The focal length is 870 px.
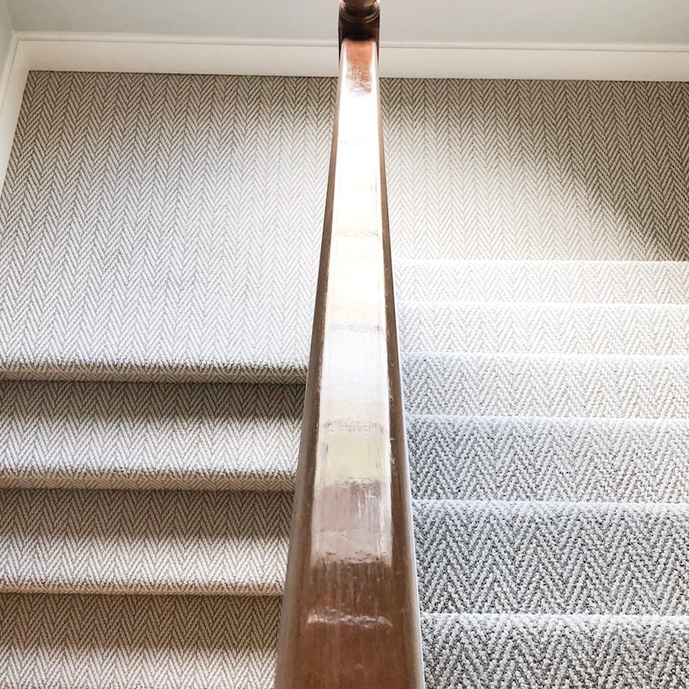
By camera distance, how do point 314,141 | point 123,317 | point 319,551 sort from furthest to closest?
point 314,141 > point 123,317 > point 319,551

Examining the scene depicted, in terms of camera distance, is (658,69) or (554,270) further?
(658,69)

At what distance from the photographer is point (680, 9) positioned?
283 cm

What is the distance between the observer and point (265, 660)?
228 centimetres

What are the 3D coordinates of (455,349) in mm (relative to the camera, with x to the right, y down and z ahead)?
(272, 12, 2108)

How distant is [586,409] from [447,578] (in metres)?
0.68

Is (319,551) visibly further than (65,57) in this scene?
No

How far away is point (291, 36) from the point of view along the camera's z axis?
2894 millimetres

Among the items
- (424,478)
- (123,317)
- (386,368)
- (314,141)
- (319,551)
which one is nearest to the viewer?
(319,551)

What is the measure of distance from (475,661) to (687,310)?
1409 mm

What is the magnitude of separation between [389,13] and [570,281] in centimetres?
111

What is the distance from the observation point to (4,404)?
237 cm

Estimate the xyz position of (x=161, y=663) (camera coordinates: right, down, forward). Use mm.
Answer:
(-476, 829, 2273)

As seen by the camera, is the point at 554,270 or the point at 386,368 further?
the point at 554,270

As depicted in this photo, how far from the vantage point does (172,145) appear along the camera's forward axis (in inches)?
110

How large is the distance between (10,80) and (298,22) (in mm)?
952

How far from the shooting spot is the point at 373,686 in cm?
50

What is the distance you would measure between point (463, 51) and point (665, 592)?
216 centimetres

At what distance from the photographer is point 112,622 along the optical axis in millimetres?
2330

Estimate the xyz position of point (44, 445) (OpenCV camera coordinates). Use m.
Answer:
(-0.79, 0.26, 2.28)

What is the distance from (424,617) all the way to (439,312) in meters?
1.13

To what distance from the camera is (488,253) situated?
267 centimetres

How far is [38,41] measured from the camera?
9.45ft
